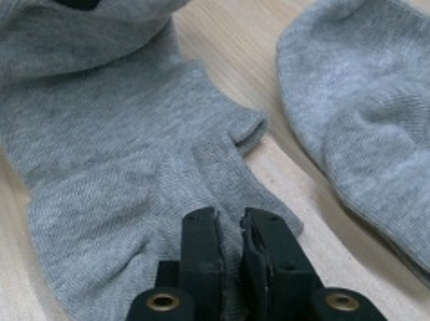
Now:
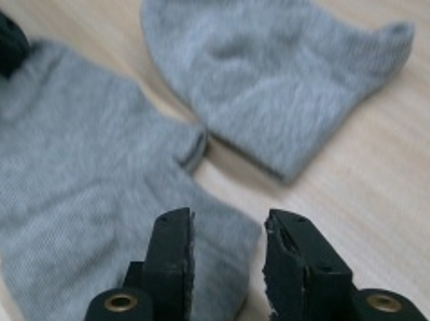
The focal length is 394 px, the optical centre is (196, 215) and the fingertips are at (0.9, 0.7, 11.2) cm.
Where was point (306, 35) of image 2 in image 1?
out of view
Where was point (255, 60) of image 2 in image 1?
[414, 127]
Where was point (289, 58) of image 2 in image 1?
out of view
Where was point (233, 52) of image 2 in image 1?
[389, 115]
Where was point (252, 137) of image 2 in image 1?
[409, 229]
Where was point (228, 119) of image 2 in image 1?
[378, 200]
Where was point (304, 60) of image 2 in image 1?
out of view
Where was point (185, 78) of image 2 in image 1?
[320, 134]
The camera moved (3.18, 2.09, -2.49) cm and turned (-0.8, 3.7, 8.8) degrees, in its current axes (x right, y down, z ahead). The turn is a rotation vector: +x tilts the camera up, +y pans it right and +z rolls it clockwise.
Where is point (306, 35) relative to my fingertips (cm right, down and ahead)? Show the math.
Match in image 1: out of view, so can't triangulate
Depth ≈ 15.2 cm
Right of the camera = (x − centre x) × depth / focal length = (306 − 196) × 15.2 / 394 = 4.2 cm
Down from the camera = (y − centre y) × depth / focal length = (35 − 215) × 15.2 / 394 = -6.9 cm
From the fingertips = (right, down, depth) − fingertips = (4.2, -6.9, 15.2) − (0.9, 0.7, 11.2) = (3.3, -7.6, 4.0) cm
Would closing now pinch that exact spot? no
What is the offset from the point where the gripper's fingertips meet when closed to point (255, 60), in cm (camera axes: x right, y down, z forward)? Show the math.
Match in image 1: (414, 127)
Lens distortion: small
With the camera's turn undone = (414, 127) rotated by (0.8, -3.7, -8.8) degrees = (367, 95)
Parallax in x = 367 − 255 = 112 px
Pixels from centre = 367 − 196 = 171 px
Depth = (focal length × move right − pixels from centre × move ahead) / parallax = (394 × 3.18 − 171 × (-2.49)) / 112 = (1252.92 − (-425.79)) / 112 = 1678.71 / 112 = 15.0 cm
Right of the camera = (x − centre x) × depth / focal length = (255 − 196) × 15.0 / 394 = 2.2 cm
Down from the camera = (y − centre y) × depth / focal length = (60 − 215) × 15.0 / 394 = -5.9 cm
From the fingertips = (right, down, depth) − fingertips = (2.2, -5.9, 15.0) − (0.9, 0.7, 11.2) = (1.3, -6.6, 3.8) cm
Would closing now pinch that exact spot? no
